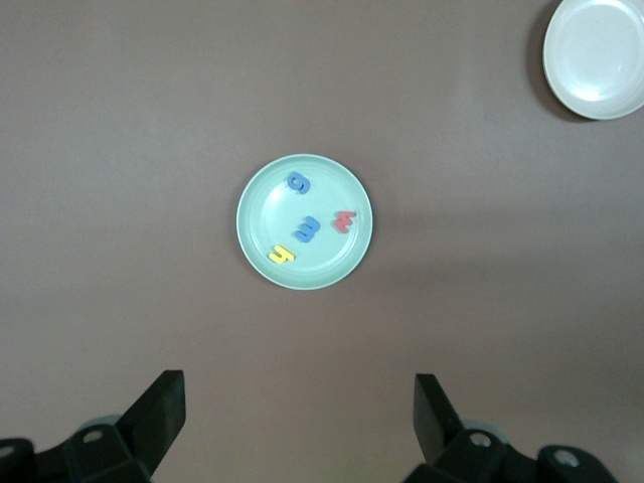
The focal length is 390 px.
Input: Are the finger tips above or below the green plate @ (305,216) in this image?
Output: below
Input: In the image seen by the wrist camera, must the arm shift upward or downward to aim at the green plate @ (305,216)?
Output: up
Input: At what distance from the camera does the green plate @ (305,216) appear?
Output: approximately 23.3 inches
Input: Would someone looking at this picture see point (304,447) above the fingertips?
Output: no
